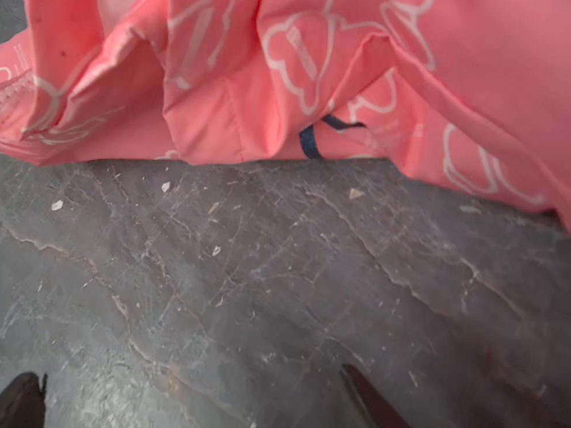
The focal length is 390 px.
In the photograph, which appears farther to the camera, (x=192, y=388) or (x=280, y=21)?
(x=192, y=388)

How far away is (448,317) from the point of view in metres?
0.165

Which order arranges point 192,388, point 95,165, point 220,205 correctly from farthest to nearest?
point 95,165 > point 220,205 > point 192,388

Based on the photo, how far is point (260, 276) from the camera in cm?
18.0

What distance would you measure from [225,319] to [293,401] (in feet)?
0.128

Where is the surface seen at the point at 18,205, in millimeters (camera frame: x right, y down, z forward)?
(-173, -4, 221)

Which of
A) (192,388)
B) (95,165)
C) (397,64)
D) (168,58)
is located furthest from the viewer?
(95,165)

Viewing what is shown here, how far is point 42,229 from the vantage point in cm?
21.0

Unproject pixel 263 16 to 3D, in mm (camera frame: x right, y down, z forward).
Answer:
(-7, -56, 117)

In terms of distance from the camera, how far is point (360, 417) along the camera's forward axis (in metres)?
0.089

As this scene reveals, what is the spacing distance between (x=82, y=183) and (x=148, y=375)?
0.117m

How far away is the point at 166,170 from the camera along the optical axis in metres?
0.211

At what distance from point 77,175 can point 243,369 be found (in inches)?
5.85

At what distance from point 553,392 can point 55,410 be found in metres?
0.192

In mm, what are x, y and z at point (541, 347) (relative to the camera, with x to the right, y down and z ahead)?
(80, 40, 159)

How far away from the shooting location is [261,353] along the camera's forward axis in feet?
0.550

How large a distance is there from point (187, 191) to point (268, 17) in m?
0.108

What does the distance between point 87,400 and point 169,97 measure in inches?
5.32

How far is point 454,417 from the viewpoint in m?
0.154

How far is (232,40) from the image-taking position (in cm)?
12.0

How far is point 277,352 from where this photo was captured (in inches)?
6.59

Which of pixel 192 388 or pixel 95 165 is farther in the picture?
pixel 95 165

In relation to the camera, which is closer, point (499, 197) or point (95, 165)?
point (499, 197)
